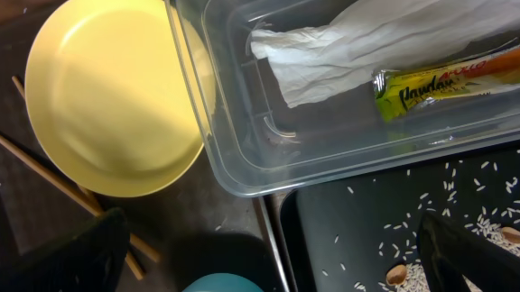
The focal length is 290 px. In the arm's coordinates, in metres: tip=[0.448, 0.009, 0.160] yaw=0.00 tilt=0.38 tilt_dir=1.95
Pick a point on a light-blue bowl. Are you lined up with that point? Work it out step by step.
Light-blue bowl: at (224, 278)
Spot straight below the gripper: (287, 183)
Gap right in the image ~ -0.064 m
Gap up in the image ~ -0.115 m
Image right, in the arm's axes = (cos(yaw), sin(yaw)) = (cos(0.00), sin(0.00)) = (1.000, 0.000)
Image up, in the arm's axes = (-sin(yaw), cos(yaw)) = (0.000, 1.000)
Move = gap right * image right + gap up * image up = -0.064 * (1.000, 0.000) + (-0.115) * (0.000, 1.000) = (-0.064, -0.115) m
New position = tip + move = (0.448, 0.009) + (-0.064, -0.115) = (0.384, -0.106) m
Length of the move = sqrt((-0.064)**2 + (-0.115)**2) = 0.132 m
Lined up (within 0.02 m)? 0.132 >= 0.02, so no
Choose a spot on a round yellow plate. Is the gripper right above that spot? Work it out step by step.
Round yellow plate: at (114, 123)
Spot straight below the gripper: (287, 183)
Gap right in the image ~ -0.176 m
Gap up in the image ~ 0.024 m
Image right, in the arm's axes = (cos(yaw), sin(yaw)) = (cos(0.00), sin(0.00)) = (1.000, 0.000)
Image up, in the arm's axes = (-sin(yaw), cos(yaw)) = (0.000, 1.000)
Move = gap right * image right + gap up * image up = -0.176 * (1.000, 0.000) + 0.024 * (0.000, 1.000) = (-0.176, 0.024) m
New position = tip + move = (0.448, 0.009) + (-0.176, 0.024) = (0.272, 0.033) m
Length of the move = sqrt((-0.176)**2 + 0.024**2) = 0.178 m
Lined up (within 0.02 m)? 0.178 >= 0.02, so no
